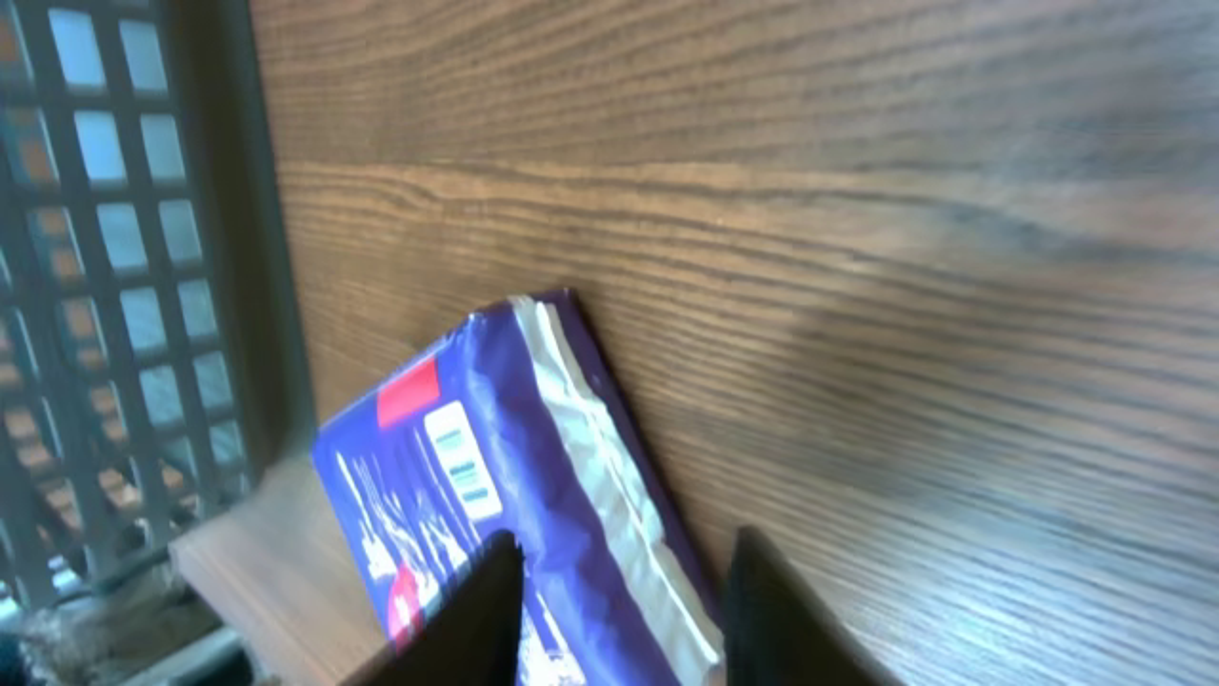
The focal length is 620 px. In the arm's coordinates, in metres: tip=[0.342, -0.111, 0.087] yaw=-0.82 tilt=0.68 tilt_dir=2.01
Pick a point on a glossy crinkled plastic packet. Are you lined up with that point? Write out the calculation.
Glossy crinkled plastic packet: pixel (488, 444)
Where the gripper would land if lowered vertically: (816, 401)
Gap right in the image ≈ -0.070 m
Gap up in the image ≈ -0.014 m
Image right, in the arm's axes = (cos(yaw), sin(yaw)) = (cos(-0.82), sin(-0.82)) = (0.682, -0.731)
Image up, in the arm's axes = (-sin(yaw), cos(yaw)) = (0.731, 0.682)
Move = gap right × image right + gap up × image up = -0.070 × (0.682, -0.731) + (-0.014) × (0.731, 0.682) = (-0.058, 0.042) m
New position = tip + move = (0.342, -0.111) + (-0.058, 0.042) = (0.284, -0.069) m
Distance to move = √((-0.058)² + 0.042²) = 0.072 m
Lined up (within 0.02 m)? 0.072 ≥ 0.02, so no
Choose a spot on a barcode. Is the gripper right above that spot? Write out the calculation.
Barcode: pixel (446, 422)
Where the gripper would land if lowered vertically: (816, 401)
Gap right in the image ≈ -0.086 m
Gap up in the image ≈ -0.010 m
Image right, in the arm's axes = (cos(yaw), sin(yaw)) = (cos(-0.82), sin(-0.82)) = (0.682, -0.731)
Image up, in the arm's axes = (-sin(yaw), cos(yaw)) = (0.731, 0.682)
Move = gap right × image right + gap up × image up = -0.086 × (0.682, -0.731) + (-0.010) × (0.731, 0.682) = (-0.066, 0.056) m
New position = tip + move = (0.342, -0.111) + (-0.066, 0.056) = (0.276, -0.055) m
Distance to move = √((-0.066)² + 0.056²) = 0.087 m
Lined up (within 0.02 m)? 0.087 ≥ 0.02, so no
